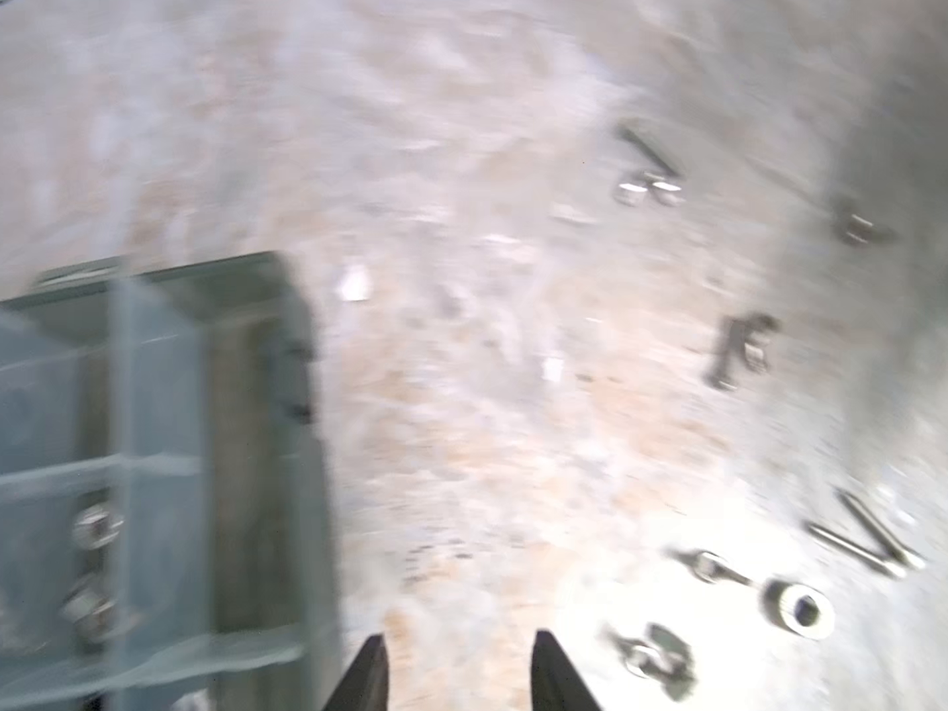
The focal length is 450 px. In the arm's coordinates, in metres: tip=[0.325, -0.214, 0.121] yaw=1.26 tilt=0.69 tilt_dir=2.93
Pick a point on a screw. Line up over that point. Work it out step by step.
Screw: at (882, 564)
Spot straight below the gripper: (484, 561)
Gap right in the picture ≈ 0.178 m
Gap up in the picture ≈ -0.001 m
Picture right, in the arm's axes = (cos(yaw), sin(yaw)) = (cos(1.26), sin(1.26)) = (0.306, 0.952)
Picture up, in the arm's axes = (-sin(yaw), cos(yaw)) = (-0.952, 0.306)
Move = gap right × picture right + gap up × picture up = 0.178 × (0.306, 0.952) + (-0.001) × (-0.952, 0.306) = (0.055, 0.169) m
Target = tip + move = (0.325, -0.214) + (0.055, 0.169) = (0.380, -0.045) m
Distance to move = √(0.055² + 0.169²) = 0.178 m
Lined up already (within 0.02 m)? 0.178 ≥ 0.02, so no
